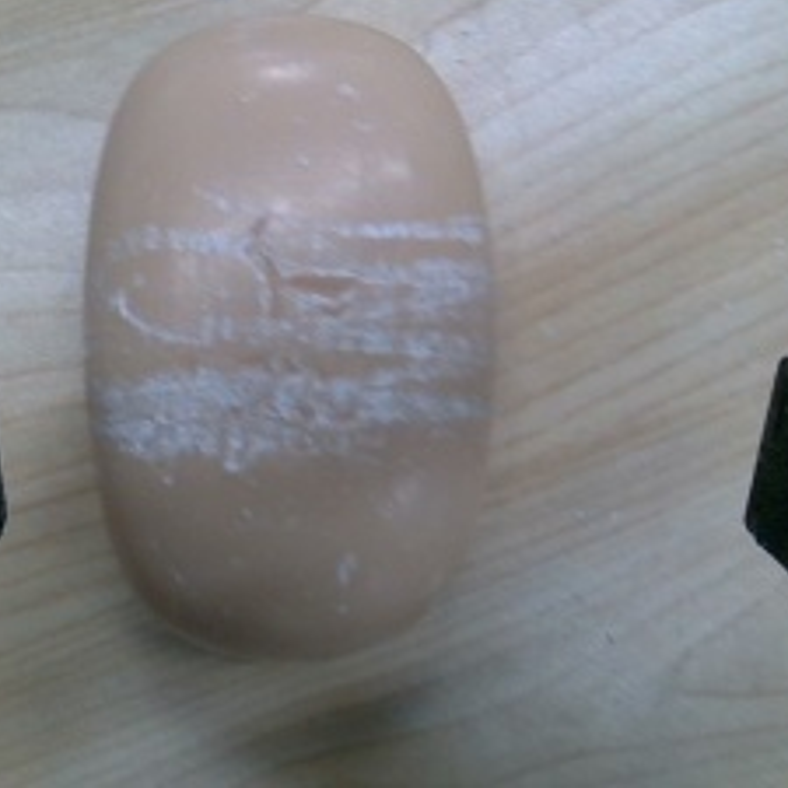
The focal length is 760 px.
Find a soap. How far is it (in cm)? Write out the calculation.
Location: (292, 271)
Edges: (288, 19), (288, 656)
Apparent size = 656 - 19 = 637 px
True size: about 9.0 cm
Depth = focal length * true size / apparent size = 760 * 9.0 / 637 = 10.7 cm
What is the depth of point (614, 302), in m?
0.13
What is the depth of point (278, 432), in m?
0.10
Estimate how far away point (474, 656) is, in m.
0.13
